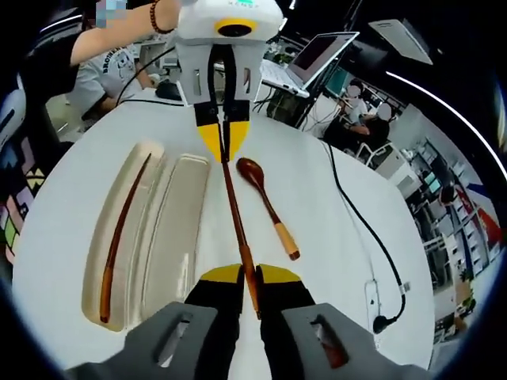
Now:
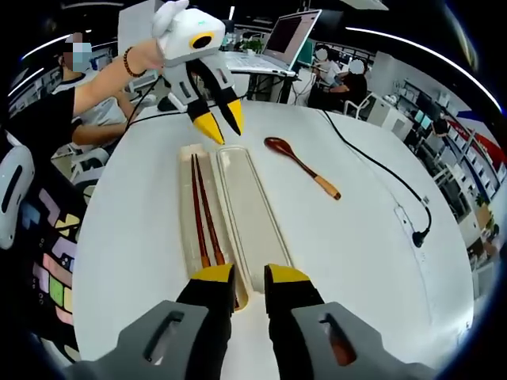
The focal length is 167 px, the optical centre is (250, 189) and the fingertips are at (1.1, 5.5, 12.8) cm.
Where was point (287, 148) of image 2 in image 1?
[259, 178]
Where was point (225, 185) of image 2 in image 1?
[165, 200]
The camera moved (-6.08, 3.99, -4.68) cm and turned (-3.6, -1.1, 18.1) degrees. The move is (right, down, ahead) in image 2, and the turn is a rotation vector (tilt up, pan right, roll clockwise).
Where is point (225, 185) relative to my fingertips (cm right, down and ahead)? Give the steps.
Same point in image 1: (165, 200)
Lens distortion: too large to triangulate
Depth ~ 23.7 cm
Right of the camera = (x - centre x) * depth / focal length = (225 - 250) * 23.7 / 167 = -3.5 cm
Down from the camera = (y - centre y) * depth / focal length = (185 - 189) * 23.7 / 167 = -0.6 cm
Offset = (right, down, depth) - fingertips = (-3.5, -0.6, 23.7) - (1.1, 5.5, 12.8) = (-4.6, -6.1, 10.9) cm
Between the fingers? no
